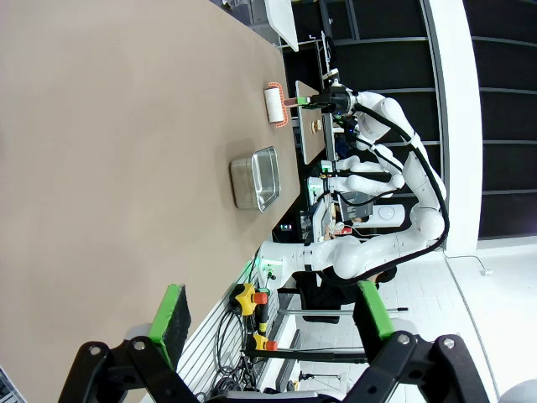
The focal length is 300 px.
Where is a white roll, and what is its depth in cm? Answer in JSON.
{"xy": [274, 108], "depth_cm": 89.0}
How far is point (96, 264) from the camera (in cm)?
28.6
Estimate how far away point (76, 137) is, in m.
0.265
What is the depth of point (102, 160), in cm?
30.1
